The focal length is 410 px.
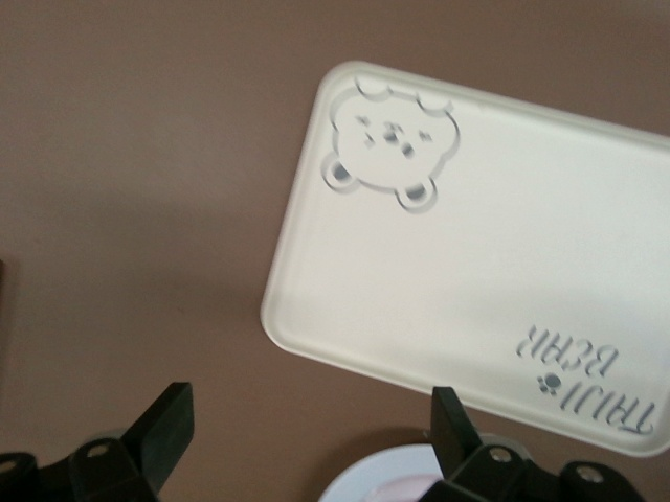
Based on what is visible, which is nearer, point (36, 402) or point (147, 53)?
point (147, 53)

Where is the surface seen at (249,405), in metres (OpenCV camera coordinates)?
(-0.087, 0.148, 0.399)

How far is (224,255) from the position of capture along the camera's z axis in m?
0.392

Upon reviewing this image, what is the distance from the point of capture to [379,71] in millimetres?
362

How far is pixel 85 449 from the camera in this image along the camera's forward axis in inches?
4.09

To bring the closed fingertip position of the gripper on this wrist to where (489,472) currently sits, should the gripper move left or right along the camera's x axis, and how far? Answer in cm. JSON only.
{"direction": "right", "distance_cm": 4.7}

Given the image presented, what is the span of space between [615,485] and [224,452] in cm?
38.7

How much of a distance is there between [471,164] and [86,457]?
13.44 inches

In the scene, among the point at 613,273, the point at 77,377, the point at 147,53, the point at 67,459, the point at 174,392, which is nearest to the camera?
the point at 67,459

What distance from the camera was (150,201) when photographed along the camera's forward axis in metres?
0.397

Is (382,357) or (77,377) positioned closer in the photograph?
(382,357)

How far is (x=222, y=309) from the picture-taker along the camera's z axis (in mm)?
396

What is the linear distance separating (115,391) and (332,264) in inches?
10.32

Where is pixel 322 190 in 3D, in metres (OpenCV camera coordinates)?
(-0.014, -0.060, 0.374)

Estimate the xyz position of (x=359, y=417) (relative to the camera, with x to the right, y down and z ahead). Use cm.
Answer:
(2.0, 15.5, 38.7)

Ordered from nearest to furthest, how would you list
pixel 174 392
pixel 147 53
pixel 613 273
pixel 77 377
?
pixel 174 392 < pixel 613 273 < pixel 147 53 < pixel 77 377

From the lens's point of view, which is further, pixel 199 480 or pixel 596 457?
pixel 199 480

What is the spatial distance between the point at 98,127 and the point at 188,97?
0.097 meters

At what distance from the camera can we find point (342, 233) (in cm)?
37.5

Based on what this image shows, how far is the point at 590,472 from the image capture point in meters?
0.096

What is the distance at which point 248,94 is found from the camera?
1.243ft

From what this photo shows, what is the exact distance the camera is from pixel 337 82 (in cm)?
36.6

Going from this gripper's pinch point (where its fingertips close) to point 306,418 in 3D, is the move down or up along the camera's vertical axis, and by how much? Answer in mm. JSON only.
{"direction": "down", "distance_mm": 97}

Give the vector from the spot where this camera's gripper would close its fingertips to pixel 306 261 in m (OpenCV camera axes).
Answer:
(-0.020, -0.056, 0.216)

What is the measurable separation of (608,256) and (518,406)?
0.508ft

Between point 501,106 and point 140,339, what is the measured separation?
16.08 inches

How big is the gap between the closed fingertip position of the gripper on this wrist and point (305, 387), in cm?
23.7
